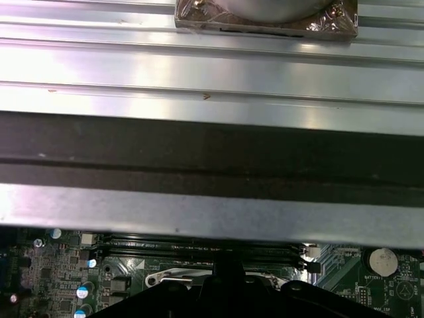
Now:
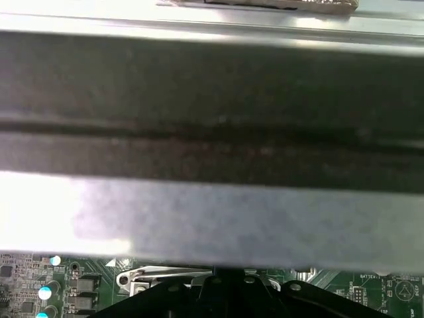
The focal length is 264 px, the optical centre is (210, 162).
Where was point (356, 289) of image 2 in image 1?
[361, 289]
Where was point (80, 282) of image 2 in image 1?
[114, 283]
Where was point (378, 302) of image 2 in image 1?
[381, 300]
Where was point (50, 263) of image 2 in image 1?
[86, 265]
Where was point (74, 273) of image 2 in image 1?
[107, 274]
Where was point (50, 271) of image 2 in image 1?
[85, 273]
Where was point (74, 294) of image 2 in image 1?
[107, 294]
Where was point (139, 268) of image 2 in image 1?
[165, 270]
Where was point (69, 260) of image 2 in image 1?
[102, 263]
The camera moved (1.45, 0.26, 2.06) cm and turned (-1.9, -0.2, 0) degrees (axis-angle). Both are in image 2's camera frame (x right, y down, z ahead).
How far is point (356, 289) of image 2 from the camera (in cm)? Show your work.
Same point in image 1: (361, 289)
Lens distortion: small
With the camera's turn undone = (361, 289) rotated by (1.9, 0.2, 0) degrees = (360, 279)
Disparity in y = 279 - 289 = -10 px
Pixels from centre = 279 - 162 = 117 px
Depth = (focal length * move down - pixels from centre * move ahead) / disparity = (264 * 0.26 - 117 * 2.06) / (-10) = (68.64 - 241.02) / (-10) = -172.38 / (-10) = 17.2 cm
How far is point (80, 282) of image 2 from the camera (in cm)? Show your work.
Same point in image 1: (114, 283)
Lens distortion: small
With the camera's turn undone = (114, 283) rotated by (1.9, 0.2, 0) degrees = (116, 272)
Disparity in x = 116 - 80 = 36 px
Pixels from centre = 116 - 210 = -94 px
Depth = (focal length * move right - pixels from centre * move ahead) / disparity = (264 * 1.45 - (-94) * 2.06) / 36 = (382.8 - (-193.64)) / 36 = 576.44 / 36 = 16.0 cm
